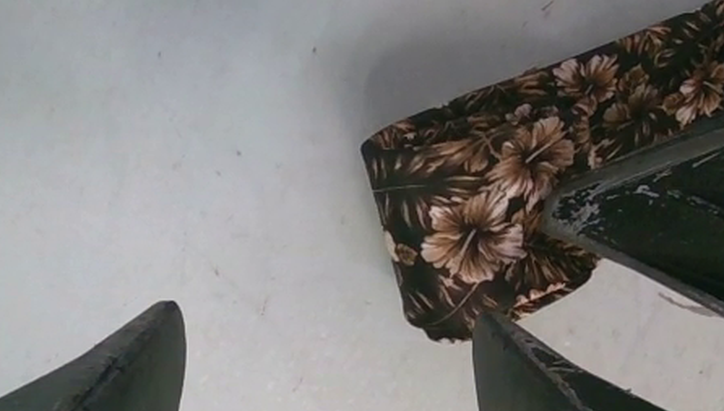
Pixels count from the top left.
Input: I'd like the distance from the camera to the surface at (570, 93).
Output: 23.5 cm
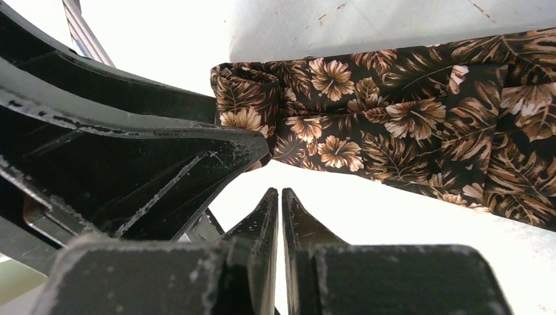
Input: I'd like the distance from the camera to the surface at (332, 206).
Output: 18.1 cm
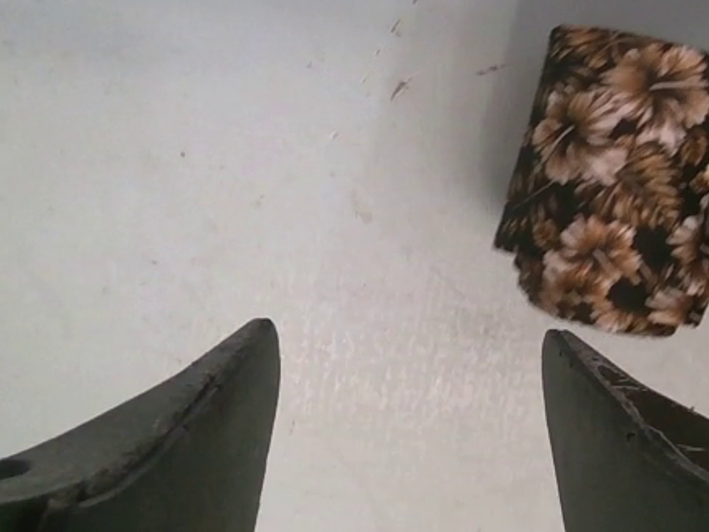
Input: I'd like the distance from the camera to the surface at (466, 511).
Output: 28.9 cm
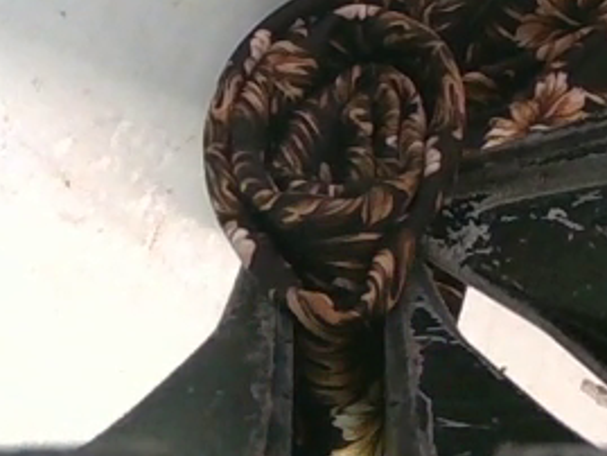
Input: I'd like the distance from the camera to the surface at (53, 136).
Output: 16.4 cm
